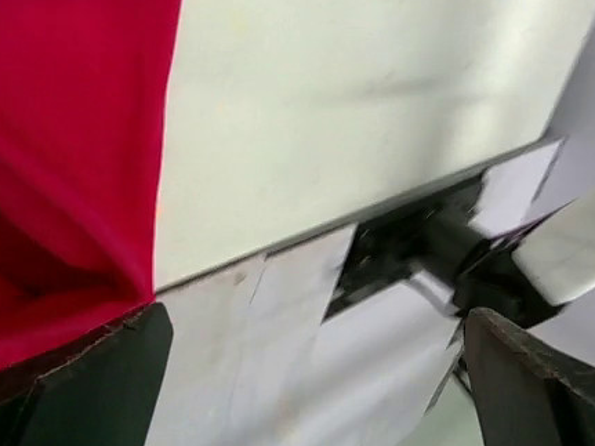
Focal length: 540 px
**Question:** Tell me the distance between the camera and the point at [119, 285]. Use mm. Format: JSON
**Answer:** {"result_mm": 270}

**Question:** Which of these two is further from the camera: the point at [464, 199], the point at [316, 155]? Format: JSON
**Answer:** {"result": "point at [464, 199]"}

**Question:** How far away from the viewer does the point at [3, 441] sit (mm)? Format: JSON
**Answer:** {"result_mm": 79}

**Question:** Along the viewing direction, how far away is the point at [402, 167] (mm)? Format: JSON
**Answer:** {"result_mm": 437}

**Question:** I want to know how far the point at [388, 147] is from the camera. Use mm. Format: JSON
**Answer:** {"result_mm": 407}

**Question:** Give the depth of the point at [447, 141] relative to the camera. Use mm. Format: JSON
**Answer:** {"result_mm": 469}

**Question:** Estimate the real-world distance between the point at [447, 141] and the point at [402, 167]. Use mm. Format: JSON
**Answer:** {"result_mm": 62}

